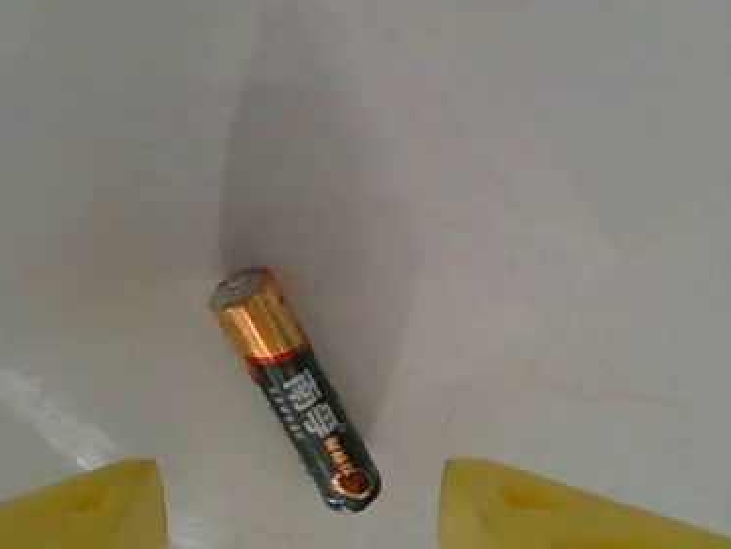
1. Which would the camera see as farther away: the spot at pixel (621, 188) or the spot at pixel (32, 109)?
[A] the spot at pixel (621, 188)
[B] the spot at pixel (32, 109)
[A] the spot at pixel (621, 188)
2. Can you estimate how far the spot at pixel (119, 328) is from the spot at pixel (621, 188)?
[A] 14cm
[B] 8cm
[B] 8cm
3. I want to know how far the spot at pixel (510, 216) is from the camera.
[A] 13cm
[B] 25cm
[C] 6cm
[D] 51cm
[A] 13cm
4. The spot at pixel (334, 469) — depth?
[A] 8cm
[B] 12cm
[B] 12cm
